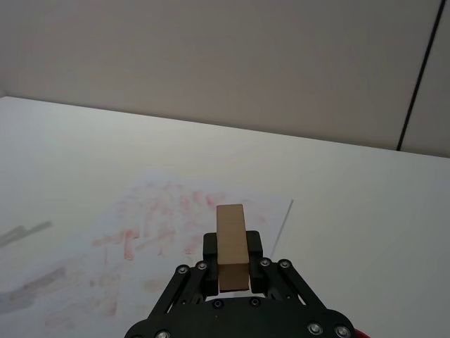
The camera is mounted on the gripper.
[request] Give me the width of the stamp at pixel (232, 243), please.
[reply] 1.8 cm
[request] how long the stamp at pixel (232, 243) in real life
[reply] 5.3 cm
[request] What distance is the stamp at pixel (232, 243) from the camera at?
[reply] 16.6 cm
